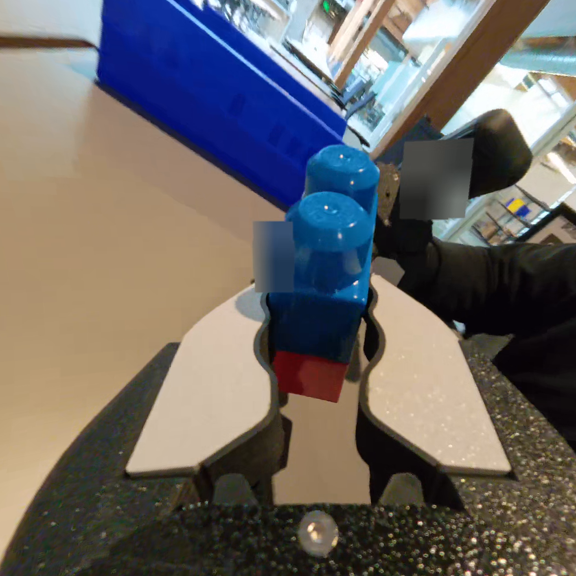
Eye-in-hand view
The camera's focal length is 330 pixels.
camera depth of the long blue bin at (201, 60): 13.7 inches
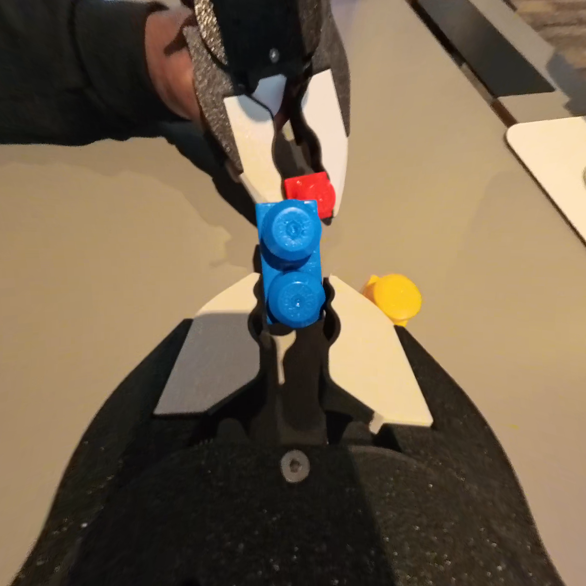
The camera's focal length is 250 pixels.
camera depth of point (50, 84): 7.8 inches
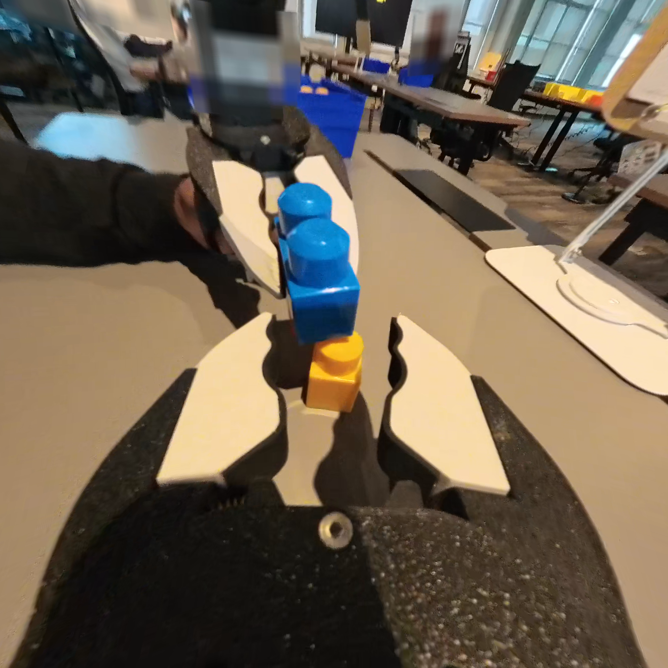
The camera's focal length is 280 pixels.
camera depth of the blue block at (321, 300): 4.9 inches
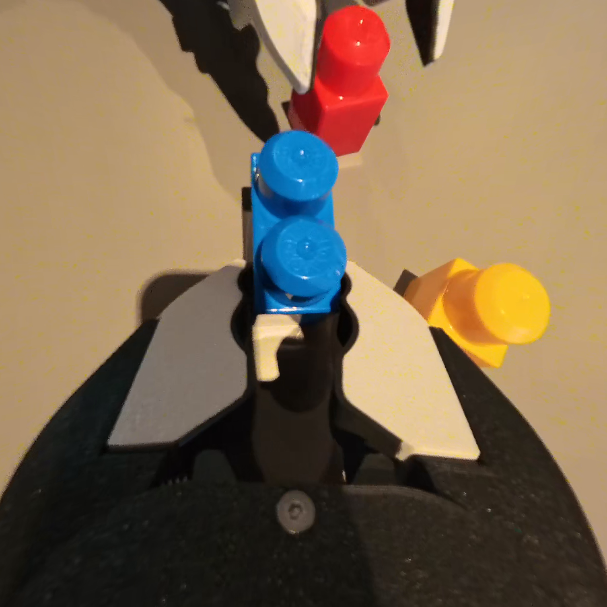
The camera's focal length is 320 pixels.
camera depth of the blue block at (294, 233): 3.8 inches
